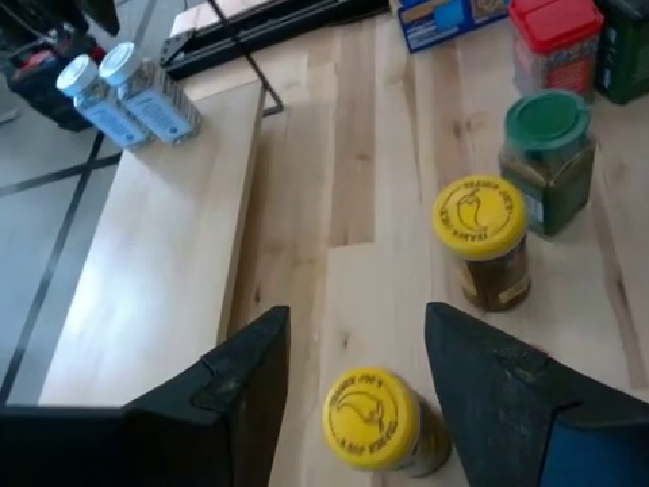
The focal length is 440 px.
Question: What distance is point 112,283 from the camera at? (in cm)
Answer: ~43.9 cm

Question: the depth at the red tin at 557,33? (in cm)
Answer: ~31.1 cm

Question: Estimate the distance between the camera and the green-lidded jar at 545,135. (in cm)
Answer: ~25.0 cm

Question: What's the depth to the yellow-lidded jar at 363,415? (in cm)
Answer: ~21.5 cm

